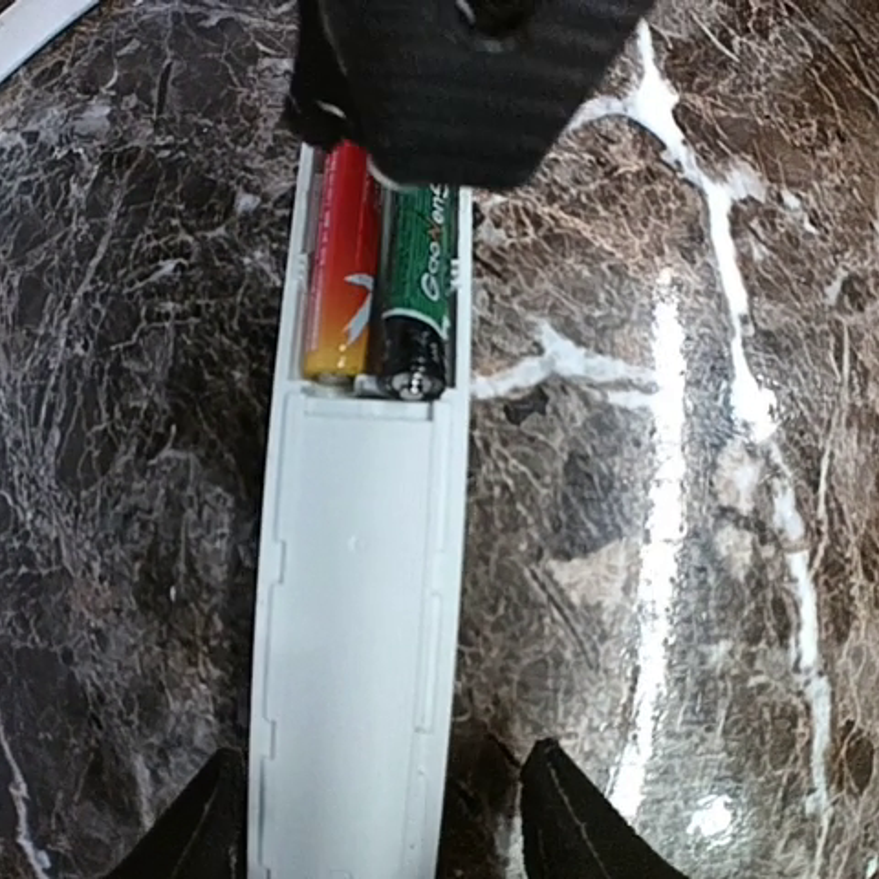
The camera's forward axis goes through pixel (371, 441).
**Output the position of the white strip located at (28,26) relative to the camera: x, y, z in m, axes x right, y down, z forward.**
-0.100, -0.120, 0.135

